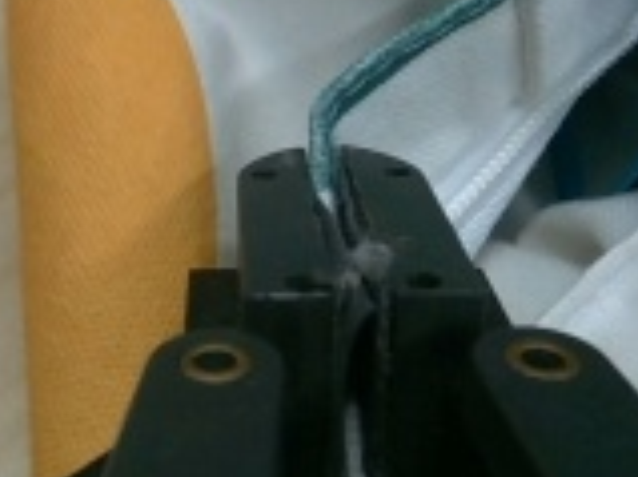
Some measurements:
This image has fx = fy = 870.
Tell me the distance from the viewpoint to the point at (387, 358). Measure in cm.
8.0 cm
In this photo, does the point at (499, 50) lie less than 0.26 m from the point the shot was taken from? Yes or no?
yes
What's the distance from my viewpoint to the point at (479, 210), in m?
0.120 m
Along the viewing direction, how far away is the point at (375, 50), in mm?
108 mm
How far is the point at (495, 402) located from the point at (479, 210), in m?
0.055 m
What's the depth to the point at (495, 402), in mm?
68 mm
